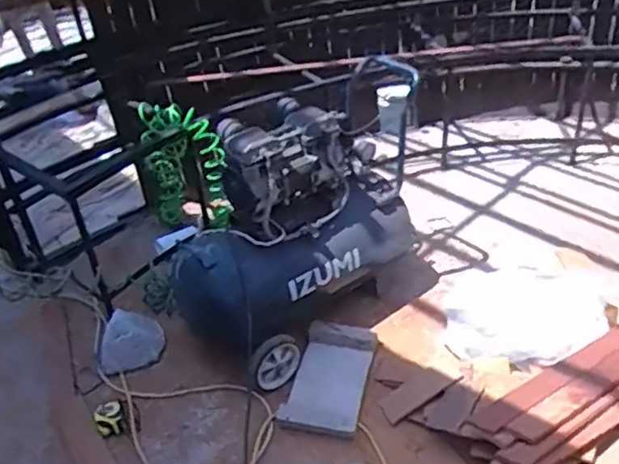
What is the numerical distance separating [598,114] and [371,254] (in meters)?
1.52

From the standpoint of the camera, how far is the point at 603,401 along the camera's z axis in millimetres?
1289

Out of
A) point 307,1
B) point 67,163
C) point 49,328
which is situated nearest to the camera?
point 49,328

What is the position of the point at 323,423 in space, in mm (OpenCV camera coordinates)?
(31, 433, 1402)

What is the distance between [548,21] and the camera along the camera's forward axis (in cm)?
257.6

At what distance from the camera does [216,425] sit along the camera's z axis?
56.50 inches

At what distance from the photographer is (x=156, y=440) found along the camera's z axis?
4.617 feet

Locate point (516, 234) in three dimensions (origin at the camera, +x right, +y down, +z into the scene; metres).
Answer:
(0.648, 0.006, 1.938)

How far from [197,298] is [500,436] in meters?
0.85

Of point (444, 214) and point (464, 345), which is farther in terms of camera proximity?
point (444, 214)

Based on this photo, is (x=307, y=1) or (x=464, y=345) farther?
(x=307, y=1)

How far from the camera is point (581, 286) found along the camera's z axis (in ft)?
5.30

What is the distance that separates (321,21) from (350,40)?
0.16 meters

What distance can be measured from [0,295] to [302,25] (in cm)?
148.4

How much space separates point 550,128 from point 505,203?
27.42 inches

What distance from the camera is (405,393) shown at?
4.723ft

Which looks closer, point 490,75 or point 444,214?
point 444,214

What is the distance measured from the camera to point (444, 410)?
4.479ft

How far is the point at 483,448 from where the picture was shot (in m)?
1.27

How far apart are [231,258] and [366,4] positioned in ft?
4.77

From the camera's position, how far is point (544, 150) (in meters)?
2.41

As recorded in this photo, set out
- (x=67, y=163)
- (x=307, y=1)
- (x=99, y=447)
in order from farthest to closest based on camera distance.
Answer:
(x=307, y=1), (x=67, y=163), (x=99, y=447)

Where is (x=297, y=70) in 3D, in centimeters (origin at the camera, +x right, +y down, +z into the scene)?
(-4.5, -59.1, 224.1)
